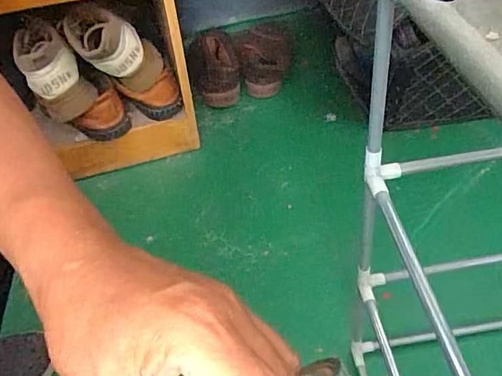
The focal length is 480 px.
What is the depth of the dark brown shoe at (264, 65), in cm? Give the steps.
Opposite edges: (264, 23), (264, 99)
Physical span across the view ≈ 17.4 cm
Span in pixels = 99 - 23 = 76 px
Depth = focal length · physical span / span in pixels = 480 · 17.4 / 76 = 109.9 cm
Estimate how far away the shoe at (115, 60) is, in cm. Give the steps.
Opposite edges: (71, 8), (181, 109)
Physical span across the view ≈ 25.4 cm
Span in pixels = √((181 - 71)² + (109 - 8)²) = 149 px
Depth = focal length · physical span / span in pixels = 480 · 25.4 / 149 = 81.8 cm
